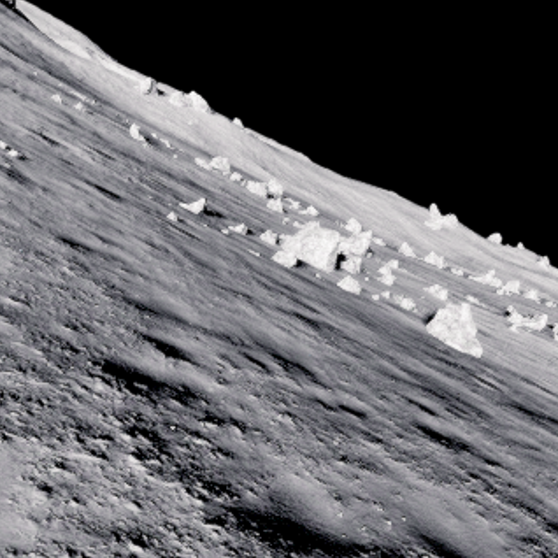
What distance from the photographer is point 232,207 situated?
24.7 metres

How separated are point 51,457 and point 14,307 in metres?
2.42

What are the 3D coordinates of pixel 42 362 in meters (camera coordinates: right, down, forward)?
(-1.86, 0.71, 4.92)

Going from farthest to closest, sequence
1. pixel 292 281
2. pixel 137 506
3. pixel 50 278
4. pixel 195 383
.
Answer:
1. pixel 292 281
2. pixel 50 278
3. pixel 195 383
4. pixel 137 506

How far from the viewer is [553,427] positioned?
10.9 meters

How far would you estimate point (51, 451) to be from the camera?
3.78 metres

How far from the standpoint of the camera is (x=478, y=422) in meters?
8.87

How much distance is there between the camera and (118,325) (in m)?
6.42

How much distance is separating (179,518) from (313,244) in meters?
15.6

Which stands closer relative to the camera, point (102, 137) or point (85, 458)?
point (85, 458)

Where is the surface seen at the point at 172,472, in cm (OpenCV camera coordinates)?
(-73, 139, 405)

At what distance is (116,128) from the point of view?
115 ft

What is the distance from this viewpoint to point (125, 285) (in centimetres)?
796

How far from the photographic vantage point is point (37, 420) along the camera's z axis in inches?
161

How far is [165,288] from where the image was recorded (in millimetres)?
8642

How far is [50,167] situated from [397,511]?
1215cm

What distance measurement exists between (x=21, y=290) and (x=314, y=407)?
3261 millimetres

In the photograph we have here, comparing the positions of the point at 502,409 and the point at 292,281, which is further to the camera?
the point at 292,281

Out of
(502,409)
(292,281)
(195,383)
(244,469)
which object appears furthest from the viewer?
(292,281)

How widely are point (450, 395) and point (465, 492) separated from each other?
4167 millimetres

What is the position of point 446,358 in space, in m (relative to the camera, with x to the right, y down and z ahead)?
(4.12, 1.97, 13.13)

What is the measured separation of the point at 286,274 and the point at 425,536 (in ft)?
34.6

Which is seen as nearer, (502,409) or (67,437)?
(67,437)
